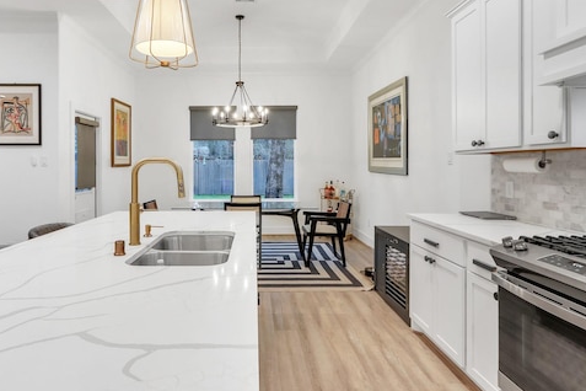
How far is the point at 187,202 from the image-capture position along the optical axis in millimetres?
6682

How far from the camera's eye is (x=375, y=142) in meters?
5.40

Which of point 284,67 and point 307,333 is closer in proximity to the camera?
point 307,333

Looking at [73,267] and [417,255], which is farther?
[417,255]

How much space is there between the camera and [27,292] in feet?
3.33

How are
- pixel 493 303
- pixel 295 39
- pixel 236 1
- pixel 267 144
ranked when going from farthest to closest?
pixel 267 144
pixel 295 39
pixel 236 1
pixel 493 303

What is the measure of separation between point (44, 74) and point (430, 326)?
4.20 metres

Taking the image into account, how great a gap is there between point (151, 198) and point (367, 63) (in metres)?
4.18

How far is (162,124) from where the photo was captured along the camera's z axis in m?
6.50

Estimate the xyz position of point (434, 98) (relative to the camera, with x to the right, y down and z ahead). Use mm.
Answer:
(1279, -887, 3645)

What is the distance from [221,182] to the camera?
6.80m

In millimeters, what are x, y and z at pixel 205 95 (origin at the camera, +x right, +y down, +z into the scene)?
(-1511, -1725, 6529)

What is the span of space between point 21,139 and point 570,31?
4476mm

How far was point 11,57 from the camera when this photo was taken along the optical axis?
12.3ft

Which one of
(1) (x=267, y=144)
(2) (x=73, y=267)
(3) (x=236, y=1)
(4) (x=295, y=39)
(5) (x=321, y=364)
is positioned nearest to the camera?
(2) (x=73, y=267)

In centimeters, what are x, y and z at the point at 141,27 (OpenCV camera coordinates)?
(-81, -90, 199)

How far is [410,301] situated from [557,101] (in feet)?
5.33

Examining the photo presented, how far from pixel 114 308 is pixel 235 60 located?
5.67 metres

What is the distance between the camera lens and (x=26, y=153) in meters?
3.81

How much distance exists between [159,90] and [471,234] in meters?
5.79

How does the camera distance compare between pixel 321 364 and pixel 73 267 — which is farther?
pixel 321 364

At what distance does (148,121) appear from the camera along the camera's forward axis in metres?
6.47

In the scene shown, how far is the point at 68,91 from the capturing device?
3.94 m
